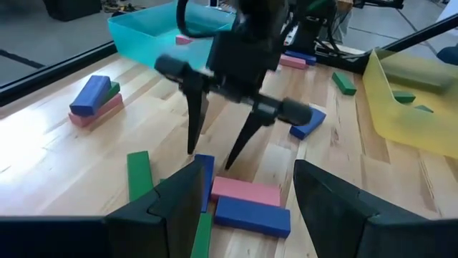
Question: Find the distance between the blue block near (240,214) and the camera.
[A] 0.23 m
[B] 0.39 m
Answer: A

Question: What's the real length of the blue block near (240,214), longest dimension?
[A] 0.07 m
[B] 0.15 m
Answer: A

Question: What's the depth to the pink block near (256,193)?
[A] 0.12 m
[B] 0.54 m
[C] 1.15 m
[D] 0.25 m
Answer: D

Question: Could a parallel gripper set to 0.01 m close around the blue block near (240,214)?
[A] Yes
[B] No
Answer: B

Question: What is the distance between the camera and the green block near (139,167)?
[A] 0.26 m
[B] 0.14 m
Answer: A

